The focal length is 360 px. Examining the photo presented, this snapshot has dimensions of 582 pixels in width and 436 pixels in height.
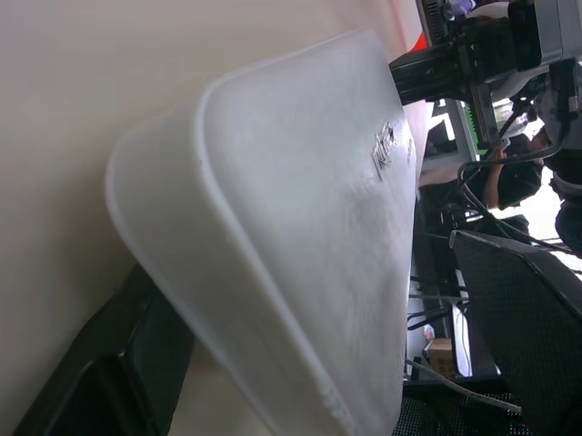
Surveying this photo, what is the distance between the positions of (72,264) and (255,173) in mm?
42

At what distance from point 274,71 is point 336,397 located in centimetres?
6.8

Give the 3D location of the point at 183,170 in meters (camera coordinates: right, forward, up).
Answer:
(-0.017, 0.055, 0.008)

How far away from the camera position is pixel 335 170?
0.290ft

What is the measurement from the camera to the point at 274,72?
0.079 m

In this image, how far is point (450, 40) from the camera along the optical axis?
22.3 centimetres

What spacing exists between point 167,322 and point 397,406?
0.062 metres

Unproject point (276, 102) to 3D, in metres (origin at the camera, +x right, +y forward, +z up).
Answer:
(-0.003, 0.075, 0.025)

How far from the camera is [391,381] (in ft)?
0.282

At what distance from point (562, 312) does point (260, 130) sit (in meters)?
0.062

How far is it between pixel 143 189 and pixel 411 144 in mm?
131

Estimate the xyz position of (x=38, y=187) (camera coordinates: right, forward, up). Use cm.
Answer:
(-5.2, 7.3, 0.7)

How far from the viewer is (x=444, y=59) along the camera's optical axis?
0.708 ft

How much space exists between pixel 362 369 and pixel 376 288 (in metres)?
0.024

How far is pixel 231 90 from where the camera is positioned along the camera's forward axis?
64 mm

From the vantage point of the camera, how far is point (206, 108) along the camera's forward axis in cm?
5.8

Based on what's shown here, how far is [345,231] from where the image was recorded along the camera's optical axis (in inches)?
3.34

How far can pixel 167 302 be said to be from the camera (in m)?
0.066
